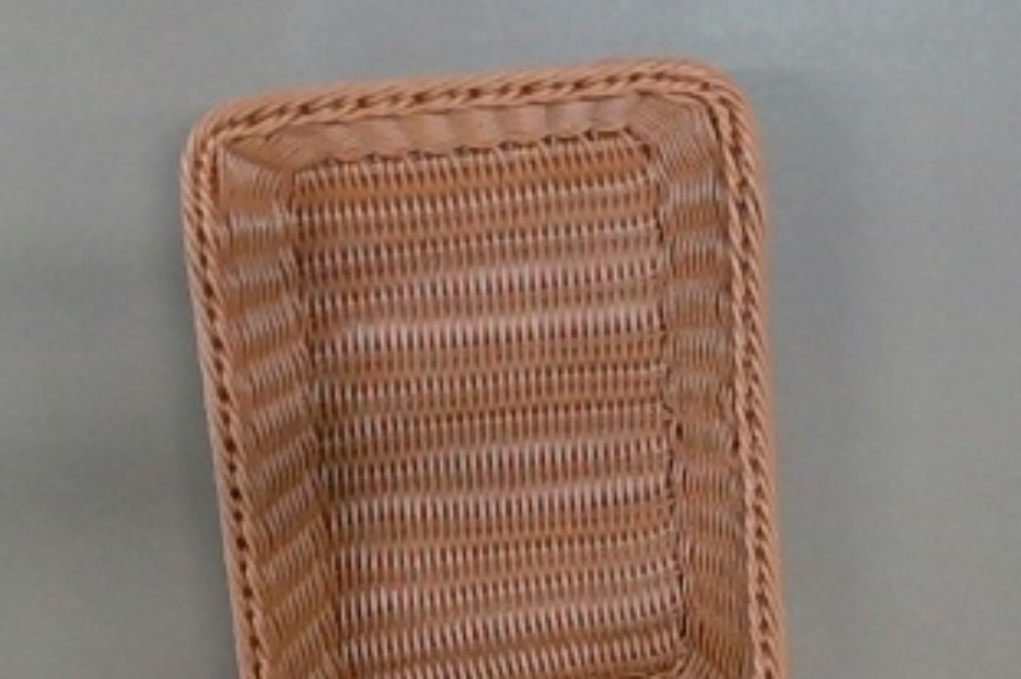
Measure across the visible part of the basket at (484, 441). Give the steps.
True size ~ 24.1 cm
Opposite edges: (218, 470), (768, 428)
Size in pixels = sqrt((768 - 218)**2 + (470 - 428)**2) = 552 px
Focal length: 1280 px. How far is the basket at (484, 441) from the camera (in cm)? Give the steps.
Depth = focal length * true size / size in pixels = 1280 * 24.1 / 552 = 55.9 cm
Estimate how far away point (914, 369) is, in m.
0.611
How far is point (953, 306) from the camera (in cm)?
60.6
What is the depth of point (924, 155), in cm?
59.5
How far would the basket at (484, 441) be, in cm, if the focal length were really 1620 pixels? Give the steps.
Depth = focal length * true size / size in pixels = 1620 * 24.1 / 552 = 70.7 cm
